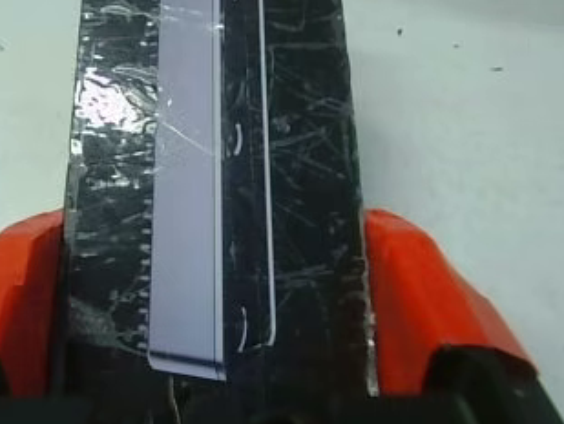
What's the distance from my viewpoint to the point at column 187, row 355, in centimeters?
9.4
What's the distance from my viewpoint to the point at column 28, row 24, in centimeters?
17.2
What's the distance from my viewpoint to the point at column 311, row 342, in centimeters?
9.7
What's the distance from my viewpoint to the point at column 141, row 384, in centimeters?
9.2
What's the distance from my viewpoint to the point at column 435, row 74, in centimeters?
17.9
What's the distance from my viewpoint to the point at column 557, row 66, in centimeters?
18.8
